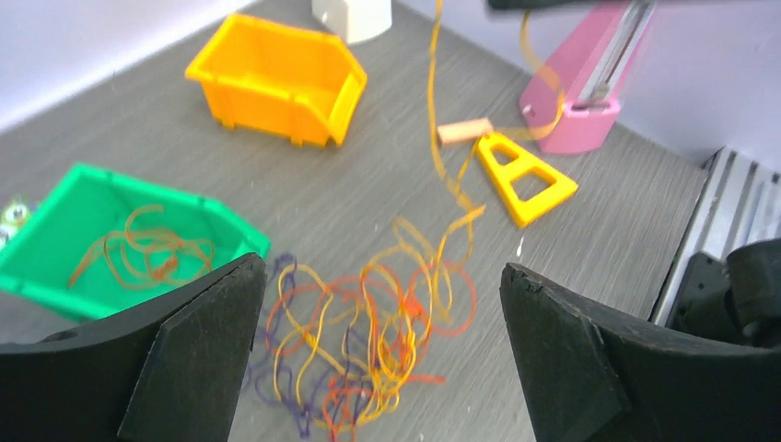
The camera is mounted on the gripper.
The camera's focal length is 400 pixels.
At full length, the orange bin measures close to 19.0cm.
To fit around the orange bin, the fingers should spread 13.1cm.
